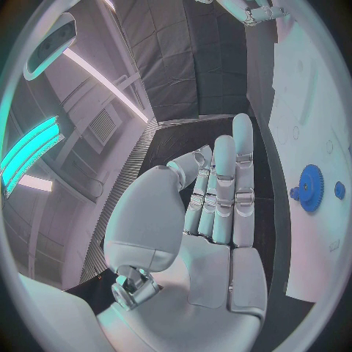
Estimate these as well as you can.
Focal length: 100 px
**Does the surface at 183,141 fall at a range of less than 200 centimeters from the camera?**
Yes.

